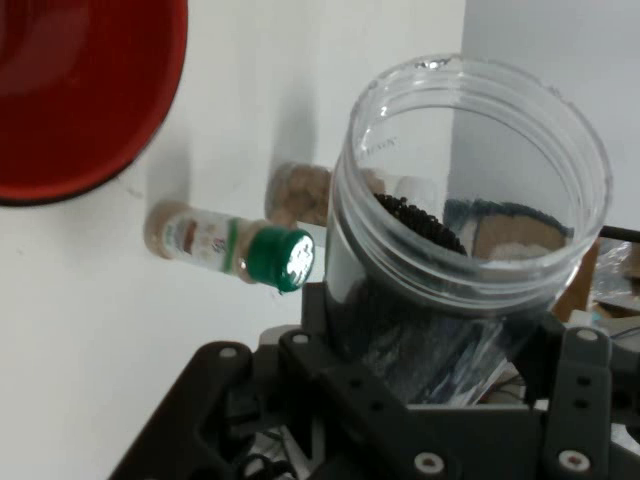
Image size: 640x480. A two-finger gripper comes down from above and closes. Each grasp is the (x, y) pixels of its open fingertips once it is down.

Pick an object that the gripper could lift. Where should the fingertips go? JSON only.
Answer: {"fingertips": [[242, 300], [267, 202]]}

